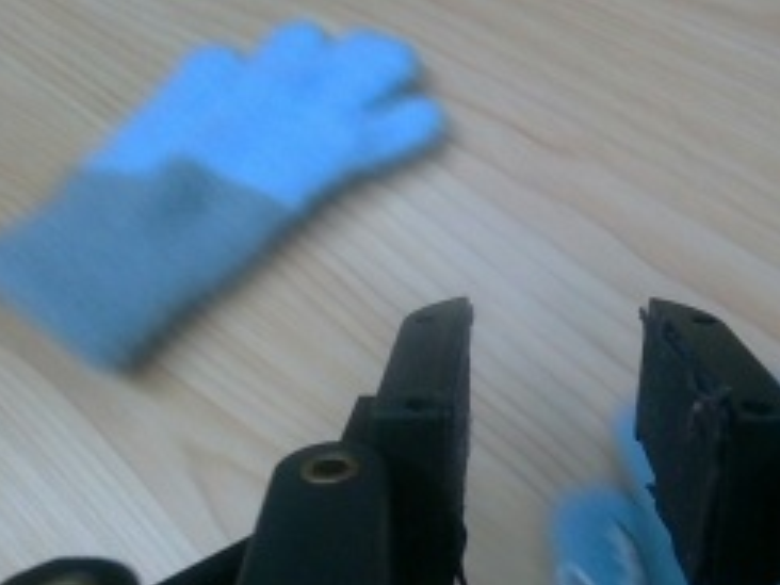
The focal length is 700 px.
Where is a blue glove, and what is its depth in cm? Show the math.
Location: (292, 116)
Edges: (20, 314), (393, 39)
Span in the image = sqrt((393 - 20)**2 + (314 - 39)**2) = 463 px
Real span ~ 13.2 cm
Distance from the camera = focal length * real span / span in the image = 700 * 13.2 / 463 = 20.0 cm
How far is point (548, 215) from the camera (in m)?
0.193
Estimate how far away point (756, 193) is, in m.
0.193
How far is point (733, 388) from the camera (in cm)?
7.7
